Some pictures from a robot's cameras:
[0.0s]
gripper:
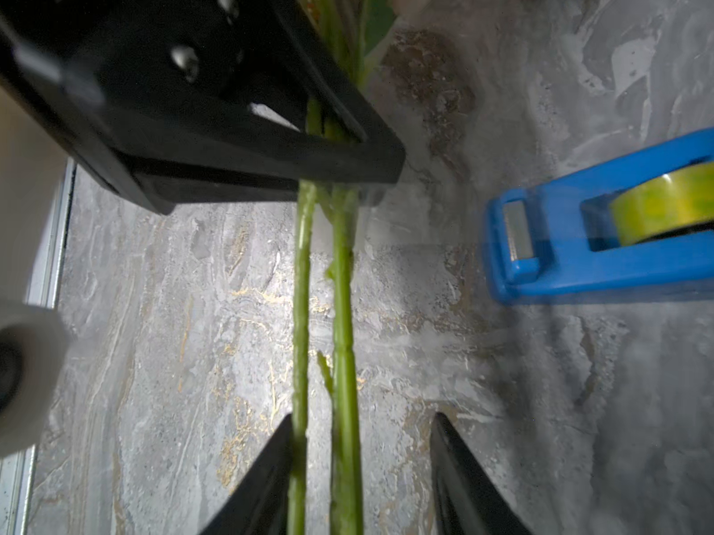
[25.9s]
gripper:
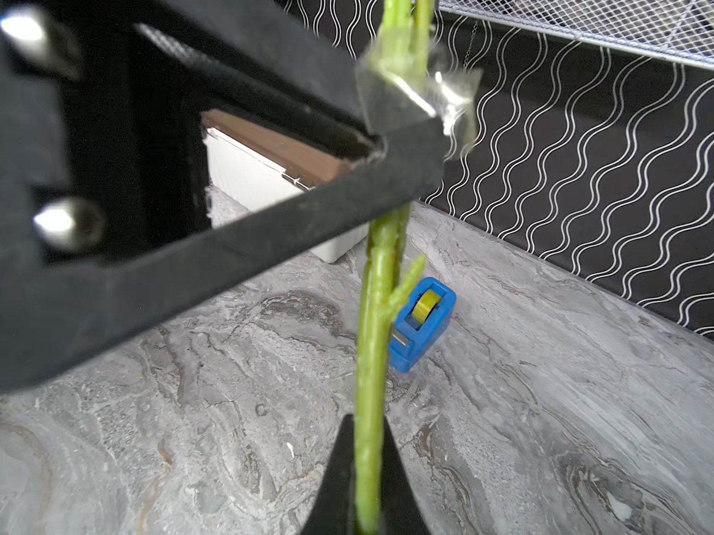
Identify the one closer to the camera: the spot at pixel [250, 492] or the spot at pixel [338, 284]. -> the spot at pixel [250, 492]
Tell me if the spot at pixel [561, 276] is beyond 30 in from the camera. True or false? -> false
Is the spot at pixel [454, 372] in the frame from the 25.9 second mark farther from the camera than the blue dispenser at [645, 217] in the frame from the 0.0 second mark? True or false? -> true
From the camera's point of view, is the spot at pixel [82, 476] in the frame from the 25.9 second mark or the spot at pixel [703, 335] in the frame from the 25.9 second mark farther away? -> the spot at pixel [703, 335] in the frame from the 25.9 second mark
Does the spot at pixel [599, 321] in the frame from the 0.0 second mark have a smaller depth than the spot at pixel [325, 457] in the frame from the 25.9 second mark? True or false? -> true
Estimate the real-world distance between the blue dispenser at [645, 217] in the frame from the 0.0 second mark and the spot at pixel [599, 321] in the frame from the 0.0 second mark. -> around 2.3 in
